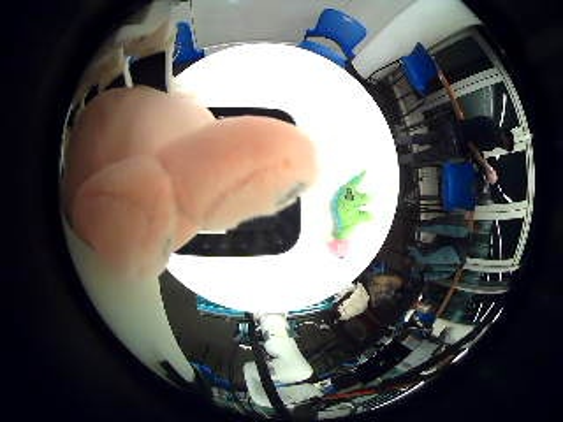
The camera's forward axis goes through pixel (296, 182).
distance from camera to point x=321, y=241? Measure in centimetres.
40.6 cm
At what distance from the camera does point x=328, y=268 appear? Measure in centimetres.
40.4 cm
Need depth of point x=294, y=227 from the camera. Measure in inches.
10.5 in
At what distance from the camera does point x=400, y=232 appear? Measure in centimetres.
160.7 cm
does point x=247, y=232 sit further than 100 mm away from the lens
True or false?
true
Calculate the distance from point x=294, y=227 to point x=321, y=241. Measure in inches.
7.6 in
